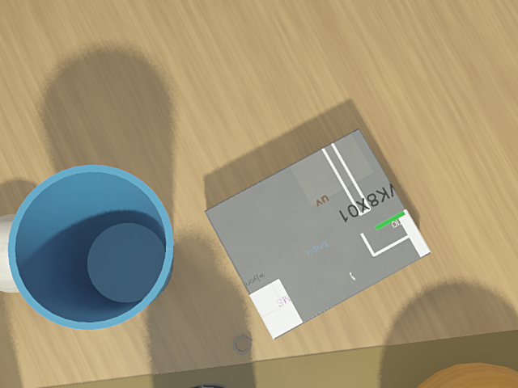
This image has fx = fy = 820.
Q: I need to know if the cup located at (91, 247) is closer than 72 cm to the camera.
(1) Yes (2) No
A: 1
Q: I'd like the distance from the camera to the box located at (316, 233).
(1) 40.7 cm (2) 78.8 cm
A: 1
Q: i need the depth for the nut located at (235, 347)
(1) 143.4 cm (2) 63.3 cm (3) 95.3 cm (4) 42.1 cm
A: 4
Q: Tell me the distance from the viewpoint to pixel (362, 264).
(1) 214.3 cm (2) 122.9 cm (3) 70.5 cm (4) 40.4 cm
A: 4
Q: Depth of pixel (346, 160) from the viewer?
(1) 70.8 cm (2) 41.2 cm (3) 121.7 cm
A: 2
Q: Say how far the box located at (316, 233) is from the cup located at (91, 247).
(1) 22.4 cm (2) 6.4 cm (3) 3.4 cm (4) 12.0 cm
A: 4
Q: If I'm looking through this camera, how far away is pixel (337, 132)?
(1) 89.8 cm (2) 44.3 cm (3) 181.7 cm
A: 2
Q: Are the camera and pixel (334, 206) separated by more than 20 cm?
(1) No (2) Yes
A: 2
